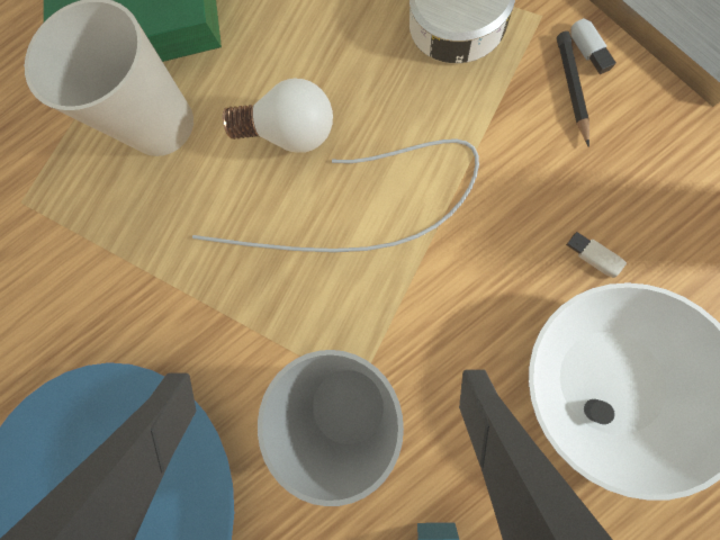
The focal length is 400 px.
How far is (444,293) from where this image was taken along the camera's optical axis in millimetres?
316

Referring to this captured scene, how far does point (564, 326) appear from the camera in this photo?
11.18 inches

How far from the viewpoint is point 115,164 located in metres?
0.372

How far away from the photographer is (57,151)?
38.3 centimetres

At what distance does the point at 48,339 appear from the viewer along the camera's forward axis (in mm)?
347

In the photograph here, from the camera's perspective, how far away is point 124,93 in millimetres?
279

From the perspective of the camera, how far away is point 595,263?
0.300 meters

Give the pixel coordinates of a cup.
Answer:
(330, 428)

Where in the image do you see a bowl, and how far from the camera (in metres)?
(644, 385), 0.284 metres

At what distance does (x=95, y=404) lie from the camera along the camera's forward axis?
32.1cm

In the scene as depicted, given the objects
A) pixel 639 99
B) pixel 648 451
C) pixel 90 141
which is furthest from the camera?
pixel 90 141

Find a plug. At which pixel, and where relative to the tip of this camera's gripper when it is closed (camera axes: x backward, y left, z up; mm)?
[596, 254], offset (-164, -187, 52)

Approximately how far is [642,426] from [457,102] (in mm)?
284

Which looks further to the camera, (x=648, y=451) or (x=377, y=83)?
(x=377, y=83)

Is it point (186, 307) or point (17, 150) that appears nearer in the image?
point (186, 307)

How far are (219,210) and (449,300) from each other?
21.0cm

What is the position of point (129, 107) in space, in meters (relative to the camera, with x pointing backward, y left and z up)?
(-0.292, 0.167, 0.118)

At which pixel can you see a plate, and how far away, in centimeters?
(84, 424), 32.3 centimeters

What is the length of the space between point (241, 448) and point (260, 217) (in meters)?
0.186

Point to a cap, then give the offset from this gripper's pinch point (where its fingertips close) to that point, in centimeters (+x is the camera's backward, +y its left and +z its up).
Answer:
(599, 411), offset (-13.8, -17.3, -5.5)

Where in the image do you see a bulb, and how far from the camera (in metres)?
(284, 117), 0.303 metres

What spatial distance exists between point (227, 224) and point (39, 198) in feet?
0.617

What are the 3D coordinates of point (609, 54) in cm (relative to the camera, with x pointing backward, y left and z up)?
(-32.6, -20.2, 17.5)
